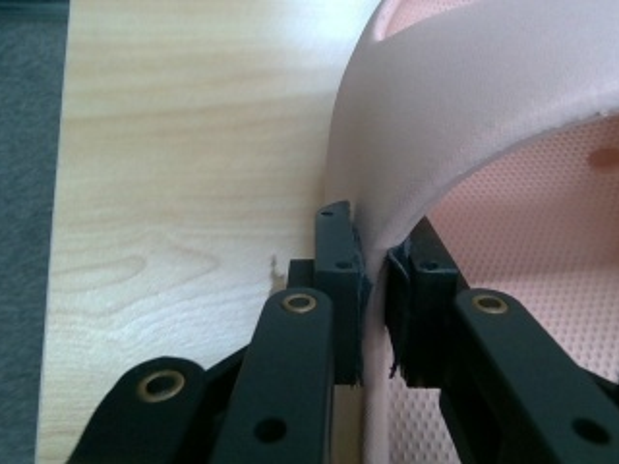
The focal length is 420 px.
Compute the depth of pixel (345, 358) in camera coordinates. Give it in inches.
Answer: 3.2
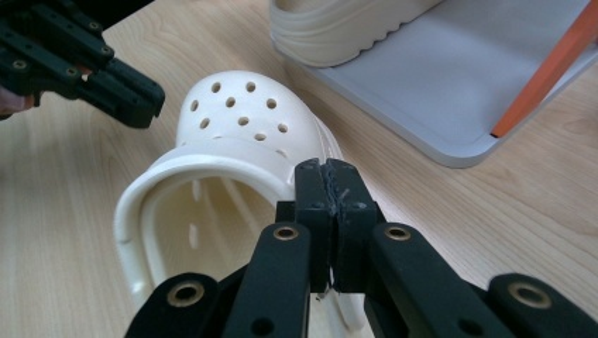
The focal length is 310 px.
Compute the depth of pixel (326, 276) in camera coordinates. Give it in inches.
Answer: 3.2
